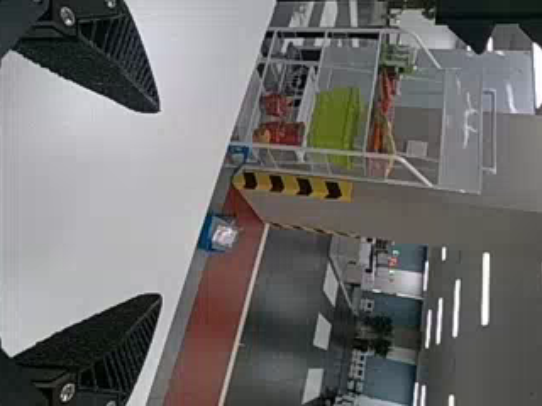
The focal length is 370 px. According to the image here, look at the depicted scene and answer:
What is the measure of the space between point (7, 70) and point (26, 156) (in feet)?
0.20

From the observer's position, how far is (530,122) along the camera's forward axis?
2.12 m

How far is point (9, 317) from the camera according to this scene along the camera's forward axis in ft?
0.98

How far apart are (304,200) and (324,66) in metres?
0.89

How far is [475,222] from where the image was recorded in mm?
2194

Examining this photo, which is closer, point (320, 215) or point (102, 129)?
point (102, 129)

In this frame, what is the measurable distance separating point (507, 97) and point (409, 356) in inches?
454.81

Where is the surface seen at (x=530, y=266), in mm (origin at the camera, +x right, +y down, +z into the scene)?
(3104, 760, 4094)

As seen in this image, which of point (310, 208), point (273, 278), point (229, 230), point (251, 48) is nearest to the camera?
point (251, 48)

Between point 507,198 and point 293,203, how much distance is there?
1.35m

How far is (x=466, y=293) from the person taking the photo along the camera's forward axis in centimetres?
721.9

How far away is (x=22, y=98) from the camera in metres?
0.29

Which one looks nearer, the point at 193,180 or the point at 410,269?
the point at 193,180

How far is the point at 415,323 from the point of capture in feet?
39.69

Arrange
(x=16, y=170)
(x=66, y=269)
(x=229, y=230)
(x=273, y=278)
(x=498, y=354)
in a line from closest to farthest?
1. (x=16, y=170)
2. (x=66, y=269)
3. (x=229, y=230)
4. (x=273, y=278)
5. (x=498, y=354)

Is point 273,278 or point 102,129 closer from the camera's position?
point 102,129

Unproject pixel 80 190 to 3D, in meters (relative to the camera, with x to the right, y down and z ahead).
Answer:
(-0.170, -0.012, 0.345)

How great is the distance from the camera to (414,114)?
7.780 ft

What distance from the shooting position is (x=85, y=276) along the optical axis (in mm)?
363

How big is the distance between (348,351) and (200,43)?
11029 millimetres

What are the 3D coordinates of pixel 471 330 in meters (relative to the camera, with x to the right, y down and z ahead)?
(3.668, 2.341, 6.379)

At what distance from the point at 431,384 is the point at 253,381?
8211 millimetres

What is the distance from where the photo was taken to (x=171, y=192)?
0.48 meters
